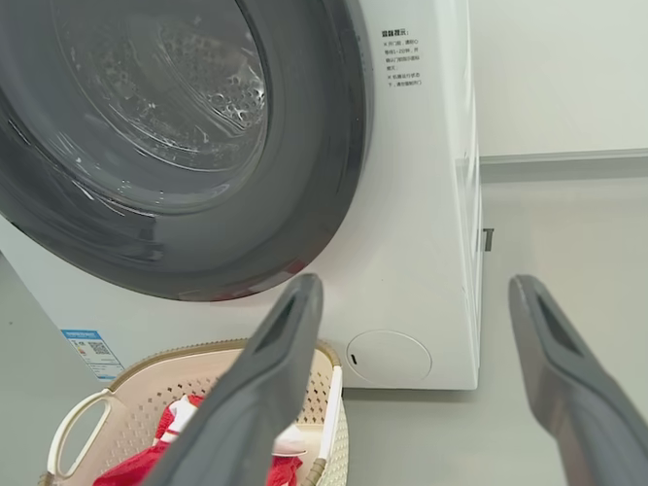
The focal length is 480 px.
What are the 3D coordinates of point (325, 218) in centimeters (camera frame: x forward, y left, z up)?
(42.3, -0.2, 2.2)

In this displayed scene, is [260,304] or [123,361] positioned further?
[123,361]

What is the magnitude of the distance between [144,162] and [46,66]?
0.127 m

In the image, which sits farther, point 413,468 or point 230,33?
point 413,468

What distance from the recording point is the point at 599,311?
0.663 meters

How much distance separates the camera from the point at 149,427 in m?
0.593

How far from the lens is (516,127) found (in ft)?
3.124

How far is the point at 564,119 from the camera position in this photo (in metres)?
0.908

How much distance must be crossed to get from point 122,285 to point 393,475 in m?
0.368

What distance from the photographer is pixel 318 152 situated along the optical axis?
1.288ft

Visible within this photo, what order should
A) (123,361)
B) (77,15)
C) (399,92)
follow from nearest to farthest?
(399,92) < (77,15) < (123,361)

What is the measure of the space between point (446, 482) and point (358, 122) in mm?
396

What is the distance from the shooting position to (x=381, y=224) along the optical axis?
18.09 inches

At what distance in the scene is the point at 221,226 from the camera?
19.08 inches

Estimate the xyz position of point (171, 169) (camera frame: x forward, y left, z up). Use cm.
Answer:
(53.6, 16.0, 7.8)

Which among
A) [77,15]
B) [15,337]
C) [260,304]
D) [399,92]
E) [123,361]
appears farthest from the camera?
[15,337]

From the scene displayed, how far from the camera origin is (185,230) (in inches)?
19.95

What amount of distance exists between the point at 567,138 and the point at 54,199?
0.887 m

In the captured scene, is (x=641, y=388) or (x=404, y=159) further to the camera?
(x=641, y=388)

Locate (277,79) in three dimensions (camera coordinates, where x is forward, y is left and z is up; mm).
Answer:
(381, 36, 127)

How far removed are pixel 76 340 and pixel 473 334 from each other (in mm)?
536

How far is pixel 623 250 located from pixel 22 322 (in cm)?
111.9

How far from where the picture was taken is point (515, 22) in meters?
0.834
